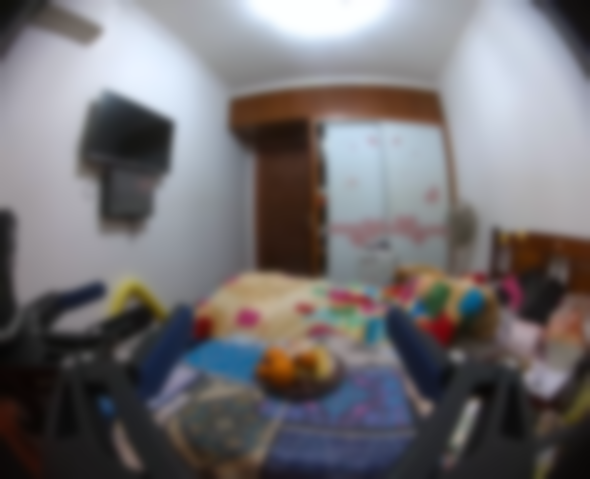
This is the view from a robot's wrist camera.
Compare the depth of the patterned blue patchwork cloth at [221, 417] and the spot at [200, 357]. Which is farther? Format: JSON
{"value": "spot at [200, 357]"}
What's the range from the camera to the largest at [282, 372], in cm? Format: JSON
{"value_cm": 37.9}
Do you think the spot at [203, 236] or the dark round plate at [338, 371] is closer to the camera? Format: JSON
{"value": "dark round plate at [338, 371]"}
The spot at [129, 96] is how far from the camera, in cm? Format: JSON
{"value_cm": 101.8}
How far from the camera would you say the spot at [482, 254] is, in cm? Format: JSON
{"value_cm": 142.3}
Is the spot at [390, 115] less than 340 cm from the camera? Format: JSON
{"value": true}
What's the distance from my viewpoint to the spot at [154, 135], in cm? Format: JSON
{"value_cm": 125.1}
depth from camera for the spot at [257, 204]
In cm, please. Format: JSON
{"value_cm": 312.1}
